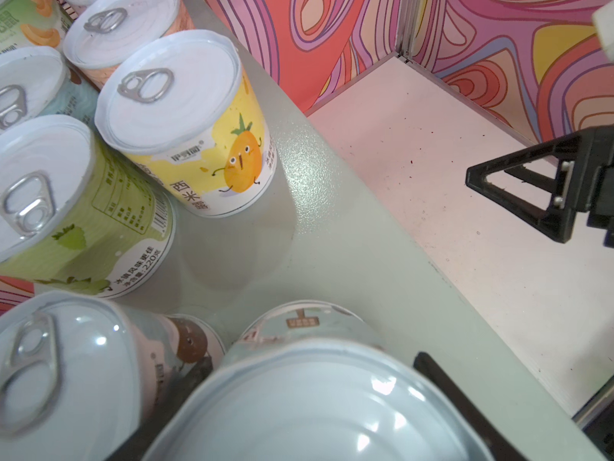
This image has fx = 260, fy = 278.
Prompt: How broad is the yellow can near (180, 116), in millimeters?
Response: 65 millimeters

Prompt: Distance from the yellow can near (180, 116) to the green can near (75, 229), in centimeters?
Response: 6.5 centimeters

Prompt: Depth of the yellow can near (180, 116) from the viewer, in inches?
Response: 4.7 inches

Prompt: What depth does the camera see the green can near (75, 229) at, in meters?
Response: 0.112 meters

